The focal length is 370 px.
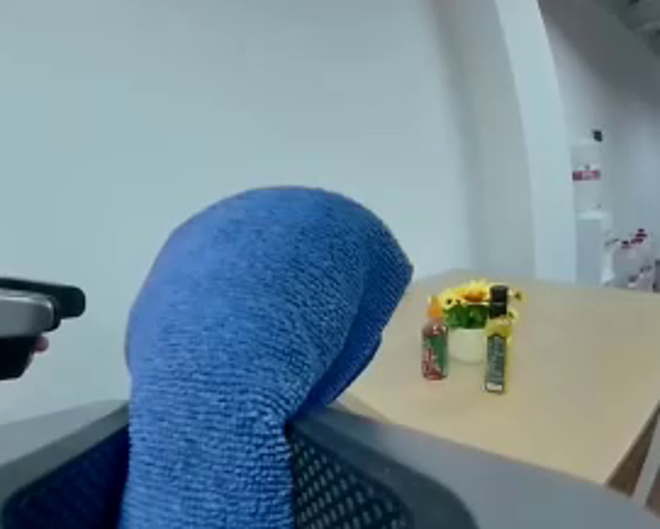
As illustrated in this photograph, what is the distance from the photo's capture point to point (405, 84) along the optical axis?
153.7 centimetres

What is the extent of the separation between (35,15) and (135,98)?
1.424 feet

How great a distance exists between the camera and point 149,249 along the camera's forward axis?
1014 mm

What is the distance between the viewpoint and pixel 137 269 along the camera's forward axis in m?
0.997

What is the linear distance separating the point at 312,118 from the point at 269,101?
0.181 meters

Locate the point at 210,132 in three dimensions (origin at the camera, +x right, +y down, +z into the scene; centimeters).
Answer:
(-36.8, -42.4, 108.4)

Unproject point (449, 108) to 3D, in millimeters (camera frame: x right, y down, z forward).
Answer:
(590, -713, 1700)

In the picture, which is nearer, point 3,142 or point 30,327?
point 30,327

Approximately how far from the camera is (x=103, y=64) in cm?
86.6

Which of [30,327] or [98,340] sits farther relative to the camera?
[98,340]

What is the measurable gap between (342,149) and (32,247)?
3.664 ft

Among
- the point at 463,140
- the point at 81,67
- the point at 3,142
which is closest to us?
the point at 3,142

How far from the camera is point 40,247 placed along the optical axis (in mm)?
826

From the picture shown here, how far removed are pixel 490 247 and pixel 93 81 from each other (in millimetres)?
1890

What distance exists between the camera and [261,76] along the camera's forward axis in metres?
1.165

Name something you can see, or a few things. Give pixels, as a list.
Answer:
- blue cloth (244, 413)

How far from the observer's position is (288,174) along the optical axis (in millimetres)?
1252

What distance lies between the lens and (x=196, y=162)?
1067 mm
